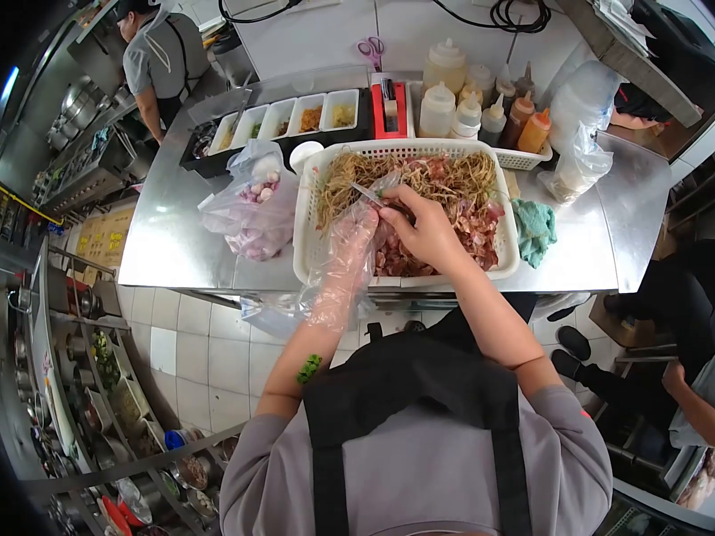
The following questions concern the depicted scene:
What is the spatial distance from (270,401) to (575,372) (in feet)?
4.426

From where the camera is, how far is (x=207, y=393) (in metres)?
1.295

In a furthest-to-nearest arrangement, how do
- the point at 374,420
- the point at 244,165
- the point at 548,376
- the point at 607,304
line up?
the point at 607,304 > the point at 244,165 > the point at 548,376 > the point at 374,420

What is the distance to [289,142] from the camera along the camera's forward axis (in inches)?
20.54

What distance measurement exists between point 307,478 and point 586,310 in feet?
4.902

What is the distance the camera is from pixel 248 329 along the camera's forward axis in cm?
135.6

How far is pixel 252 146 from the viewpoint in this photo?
1.446 feet

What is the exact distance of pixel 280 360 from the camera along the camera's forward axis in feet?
1.198

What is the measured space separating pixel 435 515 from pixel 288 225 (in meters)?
0.497

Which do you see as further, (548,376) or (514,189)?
(514,189)

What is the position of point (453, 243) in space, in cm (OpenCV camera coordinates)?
(11.4, -2.9, 31.3)

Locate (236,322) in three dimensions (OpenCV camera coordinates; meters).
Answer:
(-0.655, 0.285, 1.352)

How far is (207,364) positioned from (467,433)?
1.557m

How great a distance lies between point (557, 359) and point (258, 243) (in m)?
1.329

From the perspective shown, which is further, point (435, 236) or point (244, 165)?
point (244, 165)

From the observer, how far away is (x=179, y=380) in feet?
4.407

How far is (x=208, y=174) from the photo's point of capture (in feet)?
2.071

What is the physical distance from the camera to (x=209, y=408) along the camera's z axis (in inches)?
49.96

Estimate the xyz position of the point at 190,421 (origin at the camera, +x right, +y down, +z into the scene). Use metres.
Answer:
(-1.075, 0.943, 1.283)

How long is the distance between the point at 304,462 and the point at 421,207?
0.290 m

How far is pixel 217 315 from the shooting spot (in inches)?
54.36

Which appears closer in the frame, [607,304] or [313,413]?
[313,413]

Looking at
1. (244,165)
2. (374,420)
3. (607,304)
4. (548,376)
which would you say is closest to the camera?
(374,420)
